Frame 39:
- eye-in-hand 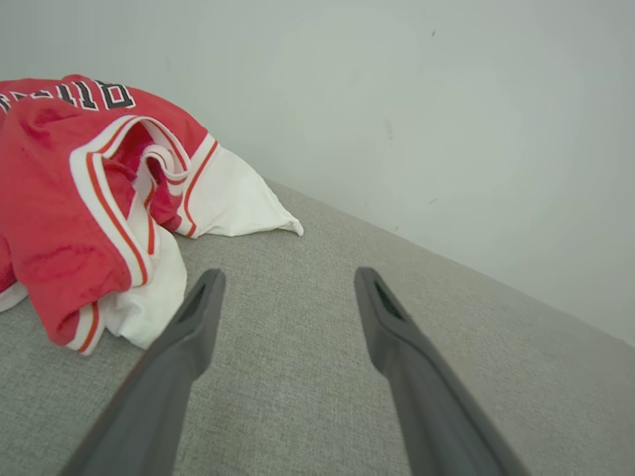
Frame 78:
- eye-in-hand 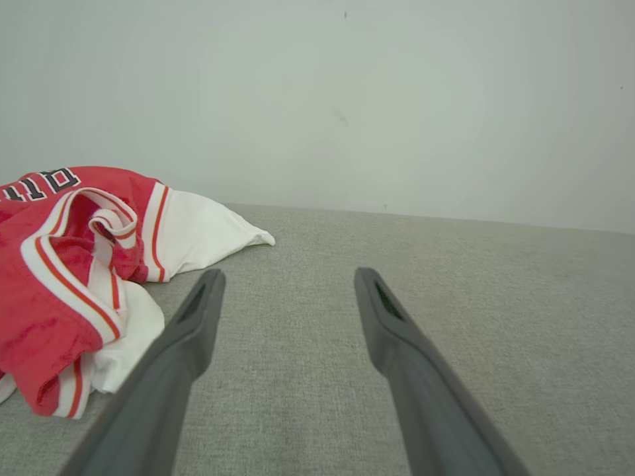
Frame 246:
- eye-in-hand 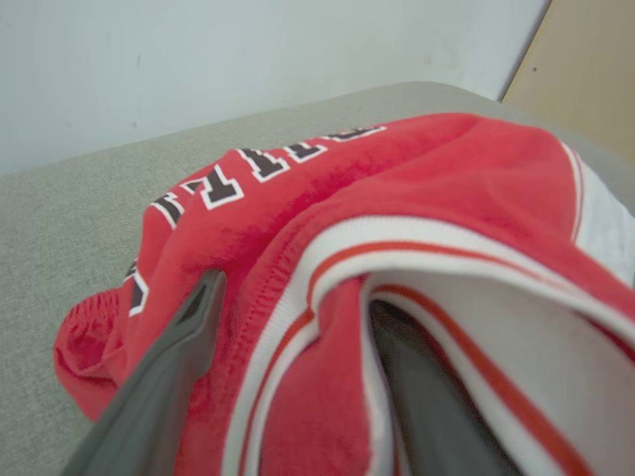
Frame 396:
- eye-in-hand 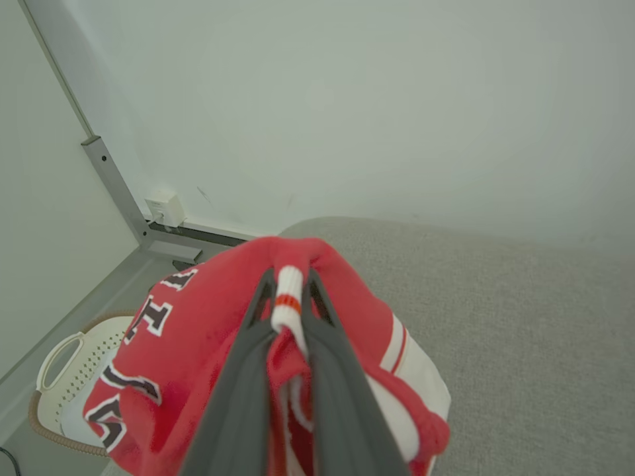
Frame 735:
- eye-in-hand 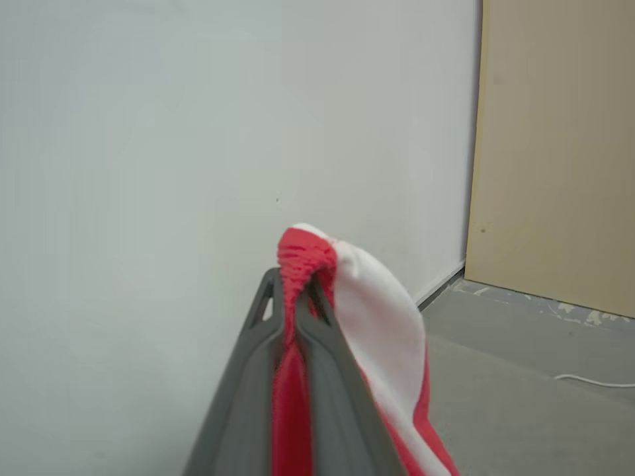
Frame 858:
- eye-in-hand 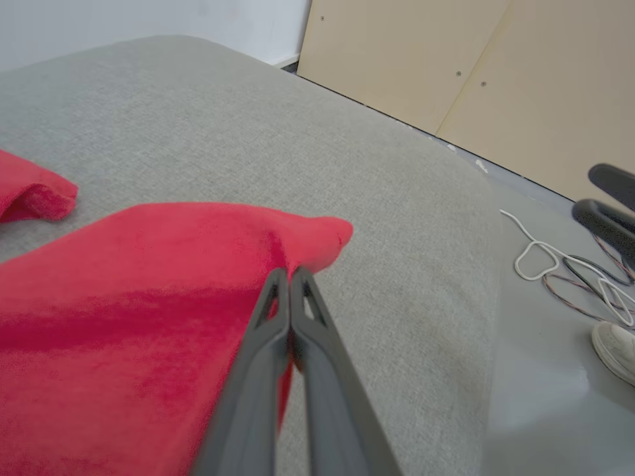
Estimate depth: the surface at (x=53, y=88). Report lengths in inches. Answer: Looks like 9.0 in.
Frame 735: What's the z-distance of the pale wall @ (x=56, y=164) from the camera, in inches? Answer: The camera is 12.8 in from the pale wall @ (x=56, y=164).
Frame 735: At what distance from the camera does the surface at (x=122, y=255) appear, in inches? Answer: Estimated at 15.7 in.
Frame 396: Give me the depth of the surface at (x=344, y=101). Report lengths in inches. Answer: About 20.5 in from the camera.
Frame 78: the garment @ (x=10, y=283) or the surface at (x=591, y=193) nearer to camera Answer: It's the garment @ (x=10, y=283).
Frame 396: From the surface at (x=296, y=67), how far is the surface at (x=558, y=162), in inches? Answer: Roughly 15.8 in.
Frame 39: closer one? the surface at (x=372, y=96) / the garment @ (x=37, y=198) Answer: The garment @ (x=37, y=198) is in front.
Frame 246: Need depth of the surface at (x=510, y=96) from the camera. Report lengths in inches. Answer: About 47.4 in.
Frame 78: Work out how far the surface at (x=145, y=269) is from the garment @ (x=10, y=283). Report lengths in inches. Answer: Roughly 3.4 in.
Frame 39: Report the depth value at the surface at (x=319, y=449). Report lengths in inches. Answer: I'd estimate 6.8 in.
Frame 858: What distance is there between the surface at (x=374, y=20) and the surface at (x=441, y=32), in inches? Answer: I get 8.3 in.
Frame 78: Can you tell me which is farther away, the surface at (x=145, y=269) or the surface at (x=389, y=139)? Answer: I'd go with the surface at (x=389, y=139).
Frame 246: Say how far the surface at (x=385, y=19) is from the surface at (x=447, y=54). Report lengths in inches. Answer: Best guess: 11.5 in.
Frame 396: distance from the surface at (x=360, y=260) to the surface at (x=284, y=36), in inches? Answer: About 14.8 in.
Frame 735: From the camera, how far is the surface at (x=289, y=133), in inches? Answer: Roughly 22.4 in.
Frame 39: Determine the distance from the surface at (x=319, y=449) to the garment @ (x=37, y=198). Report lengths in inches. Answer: Best guess: 7.5 in.
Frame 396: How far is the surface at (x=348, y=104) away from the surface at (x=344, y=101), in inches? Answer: Approximately 0.3 in.
